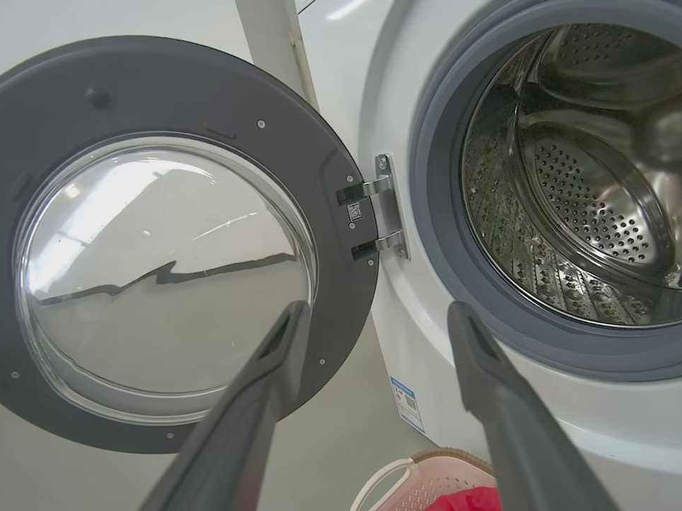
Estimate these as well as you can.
direct distance the spot at (653,455)–the spot at (512,311) (m):
0.172
measured distance the spot at (618,149) to the spot at (647,115) (m):
0.058
depth order the spot at (597,294) vs the spot at (512,311) - farther:
spot at (597,294)
farther from lens, the spot at (647,115) or the spot at (653,455):
spot at (647,115)
depth reading for the spot at (334,406) (m):
0.732
distance from camera to the spot at (369,64) (m):
0.336
